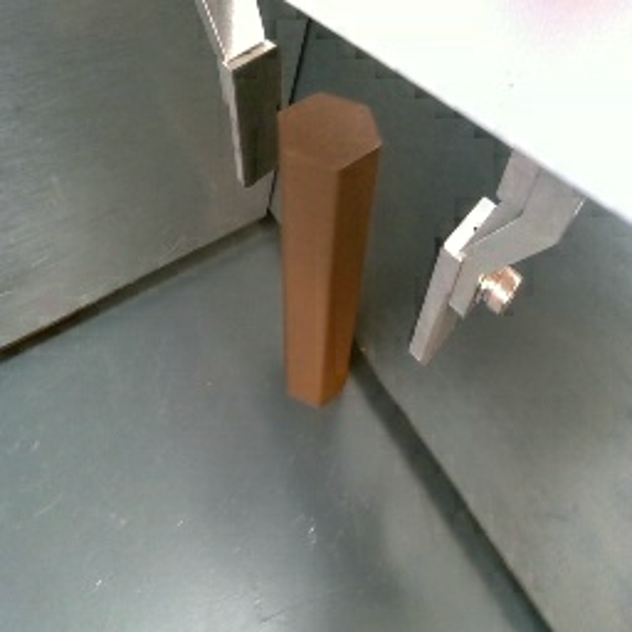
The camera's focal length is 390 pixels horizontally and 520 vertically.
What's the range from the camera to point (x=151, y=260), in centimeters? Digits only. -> 21.2
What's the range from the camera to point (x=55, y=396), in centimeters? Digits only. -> 18.2
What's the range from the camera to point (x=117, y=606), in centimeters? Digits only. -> 14.2
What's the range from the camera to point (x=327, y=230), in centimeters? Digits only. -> 12.2
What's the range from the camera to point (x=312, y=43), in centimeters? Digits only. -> 23.6
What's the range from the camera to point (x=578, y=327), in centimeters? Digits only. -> 14.0
